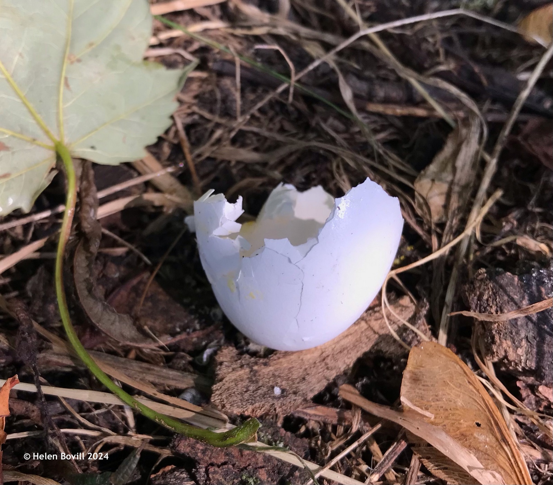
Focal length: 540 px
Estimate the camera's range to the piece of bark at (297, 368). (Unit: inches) 3.3 inches
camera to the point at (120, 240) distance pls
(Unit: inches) 3.6 inches
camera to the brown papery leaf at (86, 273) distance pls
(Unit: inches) 3.4 inches
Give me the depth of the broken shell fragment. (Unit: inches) 2.8 inches
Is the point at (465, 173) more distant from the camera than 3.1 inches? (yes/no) Yes
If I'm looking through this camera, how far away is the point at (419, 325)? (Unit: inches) 3.5 inches
